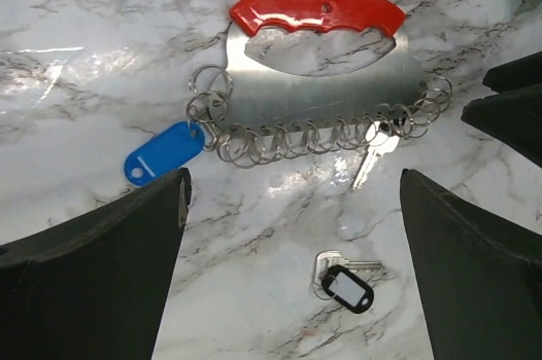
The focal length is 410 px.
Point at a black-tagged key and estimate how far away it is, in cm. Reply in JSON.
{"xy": [341, 283], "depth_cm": 27.9}
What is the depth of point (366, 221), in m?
0.286
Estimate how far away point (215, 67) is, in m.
0.236
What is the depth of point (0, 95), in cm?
20.1
